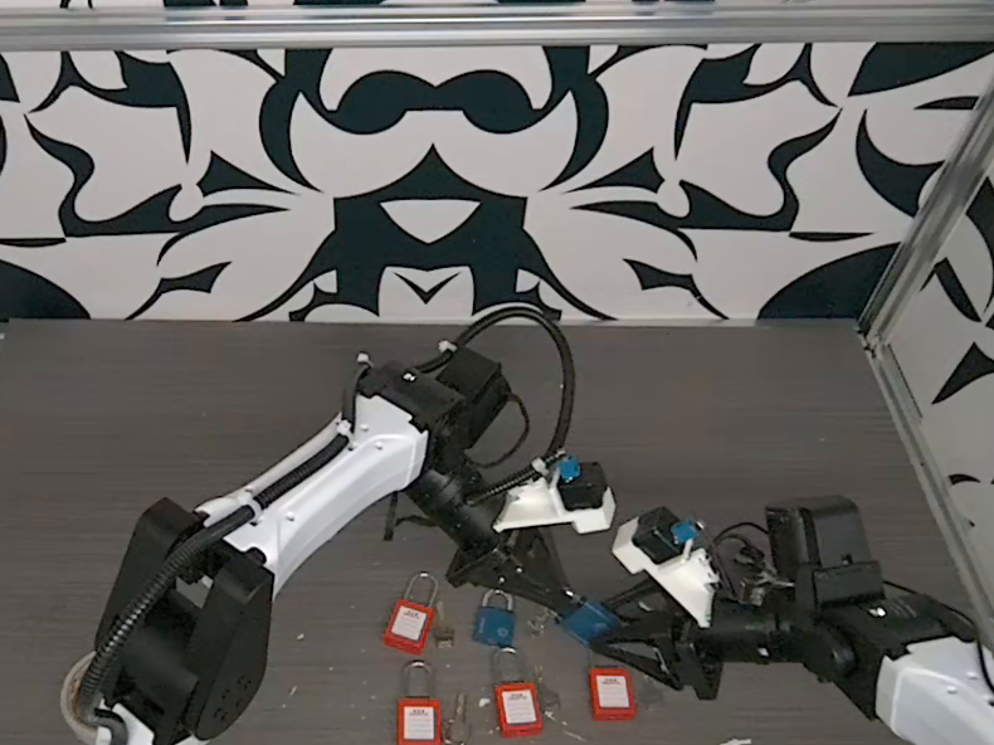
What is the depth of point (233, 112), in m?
1.054
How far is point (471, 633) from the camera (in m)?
0.967
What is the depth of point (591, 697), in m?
0.913
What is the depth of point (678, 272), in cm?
123.4
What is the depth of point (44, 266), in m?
1.227
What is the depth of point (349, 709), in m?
0.914
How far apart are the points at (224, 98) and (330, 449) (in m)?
0.569
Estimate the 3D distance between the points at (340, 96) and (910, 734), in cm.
81.1
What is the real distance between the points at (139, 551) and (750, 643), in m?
0.454
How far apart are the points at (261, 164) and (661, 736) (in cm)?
75.4
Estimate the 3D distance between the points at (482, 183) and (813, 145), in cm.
38.0
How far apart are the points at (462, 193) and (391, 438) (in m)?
0.595
